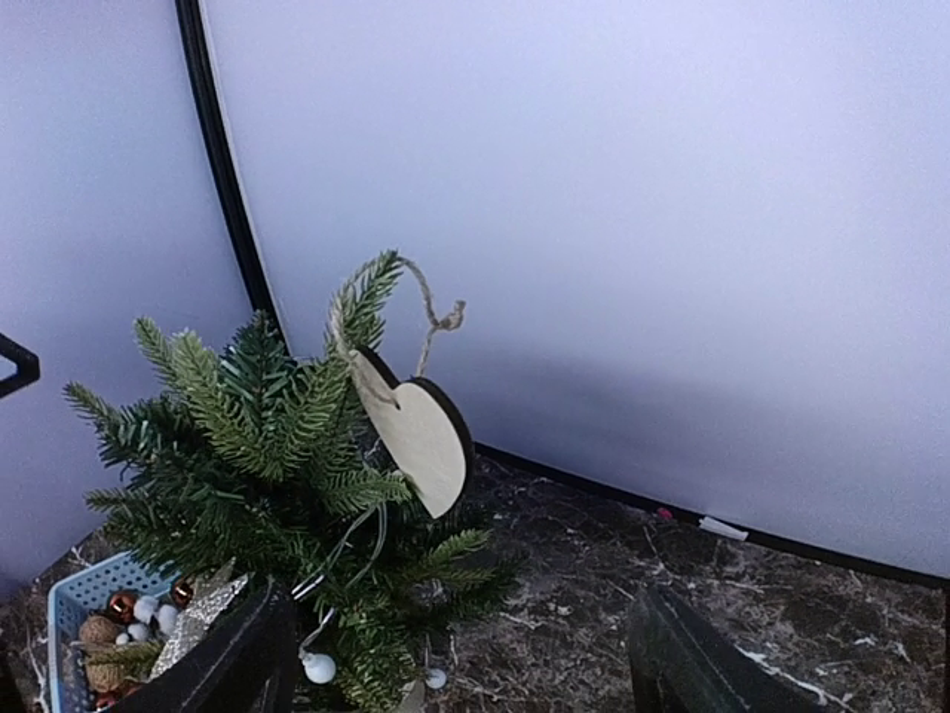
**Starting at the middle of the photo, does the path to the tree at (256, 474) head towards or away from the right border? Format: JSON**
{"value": "away from"}

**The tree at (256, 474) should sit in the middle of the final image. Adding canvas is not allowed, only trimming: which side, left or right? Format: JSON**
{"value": "right"}

